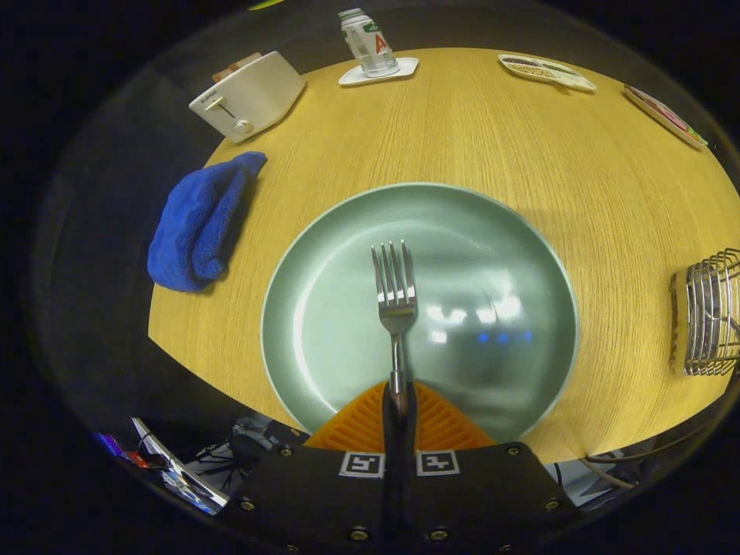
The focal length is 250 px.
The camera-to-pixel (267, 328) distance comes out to 189 mm.
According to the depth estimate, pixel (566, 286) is 116 mm from the camera.
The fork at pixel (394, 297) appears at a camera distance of 176 mm.
